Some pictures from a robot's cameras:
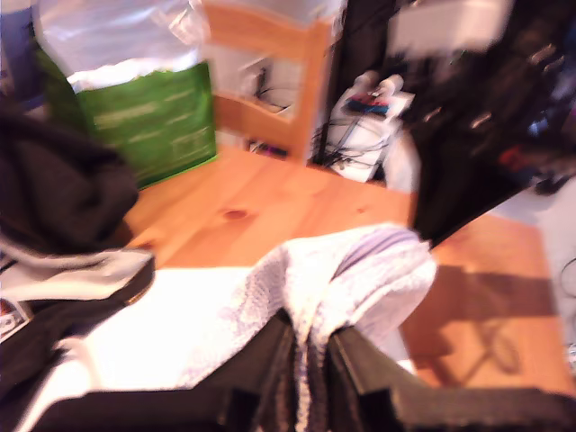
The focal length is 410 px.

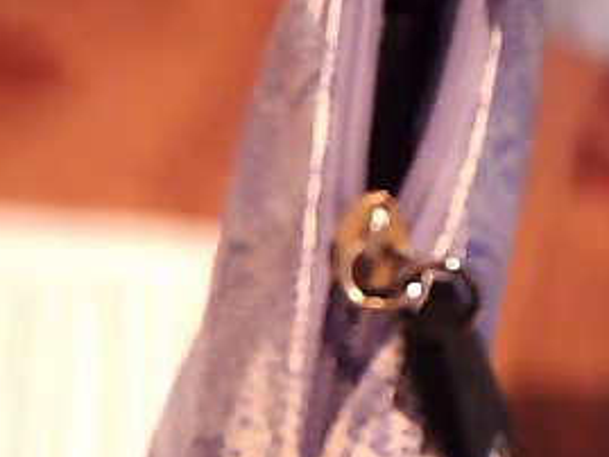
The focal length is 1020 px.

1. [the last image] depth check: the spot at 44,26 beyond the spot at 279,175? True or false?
true
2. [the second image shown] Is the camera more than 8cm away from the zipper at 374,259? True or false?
true
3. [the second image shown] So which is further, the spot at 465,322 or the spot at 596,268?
the spot at 596,268
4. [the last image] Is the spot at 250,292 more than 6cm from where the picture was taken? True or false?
true
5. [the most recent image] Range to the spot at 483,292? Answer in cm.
11.4cm
